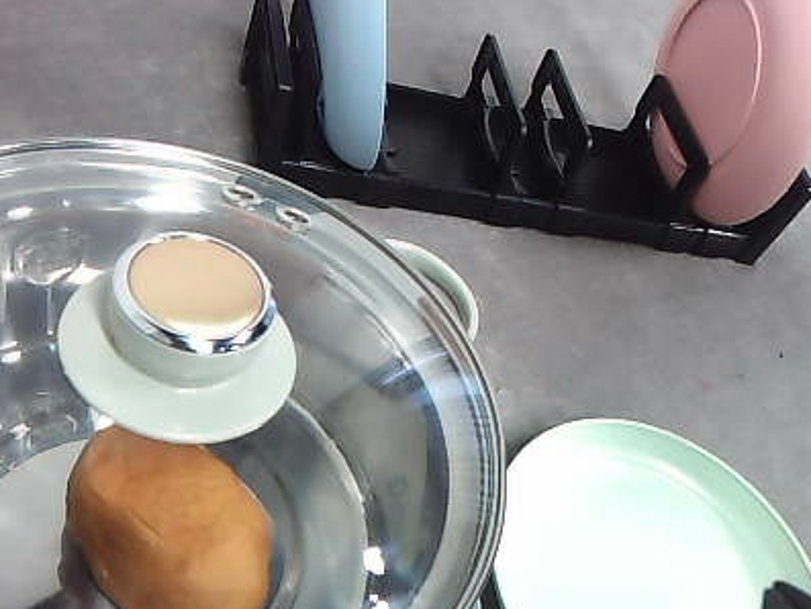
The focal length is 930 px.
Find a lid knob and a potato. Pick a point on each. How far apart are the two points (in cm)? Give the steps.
Lid knob: at (188, 299), depth: about 26.7 cm
Potato: at (168, 540), depth: about 32.4 cm
Difference in the image plane: about 8.2 cm
Depth difference = 32.4 - 26.7 = 5.7 cm
Straight-line distance = sqrt(difference in the image plane^2 + depth difference^2) = sqrt(8.2^2 + 5.7^2) = 10.0 cm
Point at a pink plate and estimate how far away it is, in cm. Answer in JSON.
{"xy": [746, 72], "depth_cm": 63.1}
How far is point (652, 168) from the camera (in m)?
0.75
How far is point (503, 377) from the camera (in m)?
0.58
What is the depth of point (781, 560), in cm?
54.4
